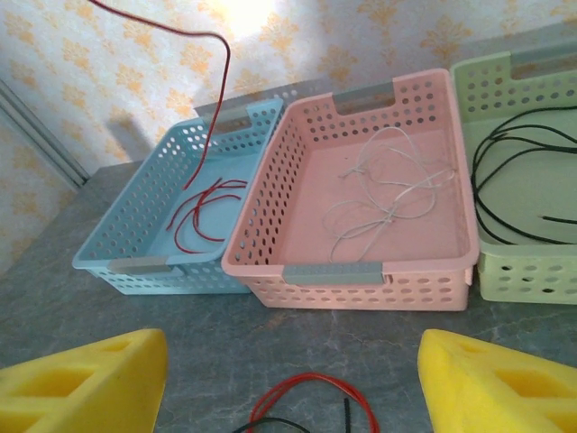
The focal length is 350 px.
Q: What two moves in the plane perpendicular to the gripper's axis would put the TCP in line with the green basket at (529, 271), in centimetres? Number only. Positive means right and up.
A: 16.9, -7.3
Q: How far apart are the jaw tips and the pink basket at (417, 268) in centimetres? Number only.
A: 17.4
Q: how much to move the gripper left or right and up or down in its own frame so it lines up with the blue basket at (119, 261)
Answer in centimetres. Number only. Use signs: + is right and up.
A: -18.3, -13.5
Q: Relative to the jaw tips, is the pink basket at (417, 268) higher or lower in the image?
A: higher
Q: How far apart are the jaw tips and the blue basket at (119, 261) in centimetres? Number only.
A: 33.3
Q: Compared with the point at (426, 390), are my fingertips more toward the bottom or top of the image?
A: top
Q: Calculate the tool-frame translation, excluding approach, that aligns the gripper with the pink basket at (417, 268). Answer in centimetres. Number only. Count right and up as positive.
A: 8.7, -6.9
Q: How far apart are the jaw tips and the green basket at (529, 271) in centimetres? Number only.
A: 23.0
